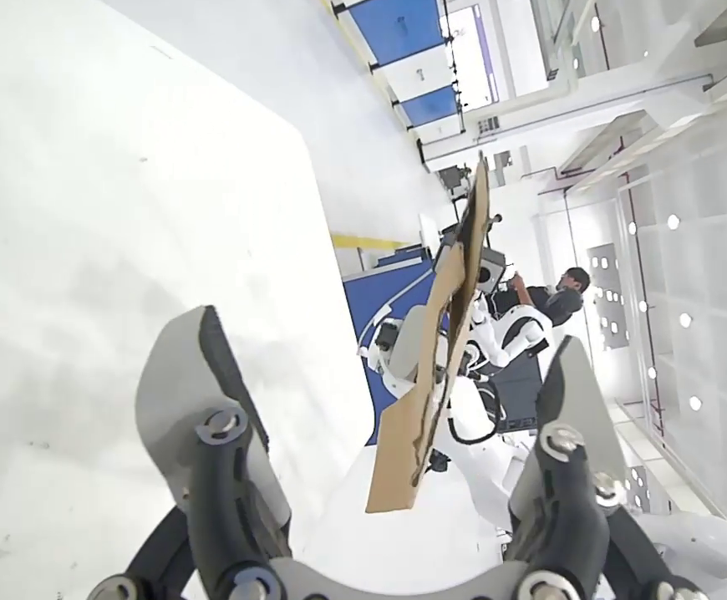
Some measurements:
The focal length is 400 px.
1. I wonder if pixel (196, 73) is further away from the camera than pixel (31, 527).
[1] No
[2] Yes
2
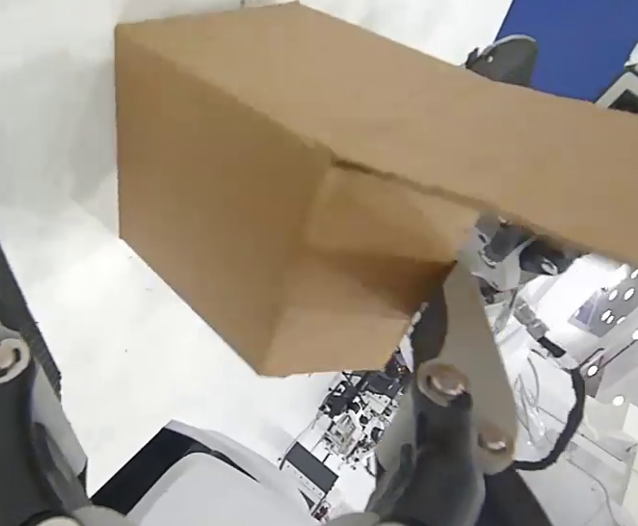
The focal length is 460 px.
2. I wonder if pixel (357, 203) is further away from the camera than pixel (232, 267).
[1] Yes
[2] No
2
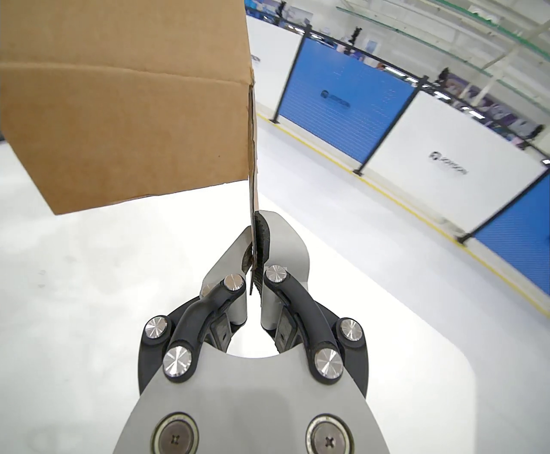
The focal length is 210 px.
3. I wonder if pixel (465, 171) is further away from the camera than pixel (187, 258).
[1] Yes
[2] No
1
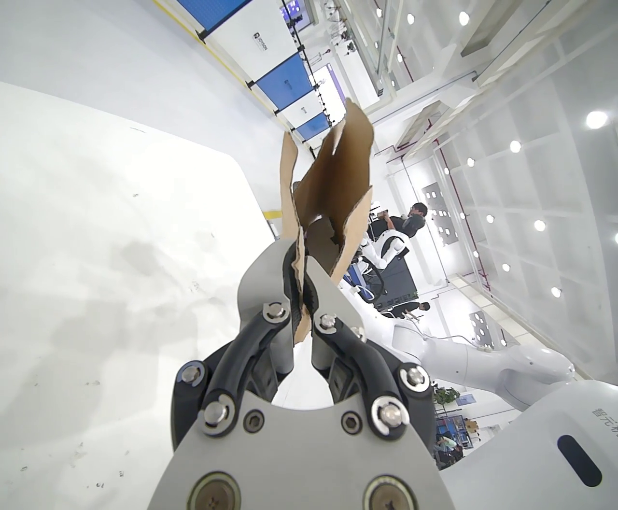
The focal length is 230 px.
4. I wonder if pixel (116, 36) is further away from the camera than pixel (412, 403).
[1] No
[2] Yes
2
